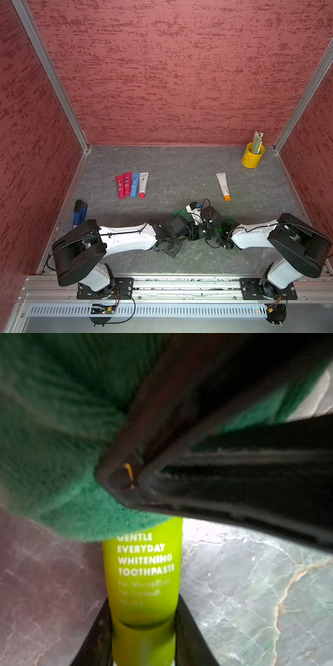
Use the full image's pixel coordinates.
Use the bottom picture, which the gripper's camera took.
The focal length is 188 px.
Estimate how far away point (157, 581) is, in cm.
7.1
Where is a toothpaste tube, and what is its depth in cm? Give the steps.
Position in the image: (143, 577)
Endpoints: (107, 591), (178, 591)
Size in pixels = 178 - 107 = 71 px
True size ~ 2.9 cm
Depth = focal length * true size / size in pixels = 188 * 2.9 / 71 = 7.7 cm
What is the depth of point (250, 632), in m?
0.11
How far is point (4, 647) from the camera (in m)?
0.10
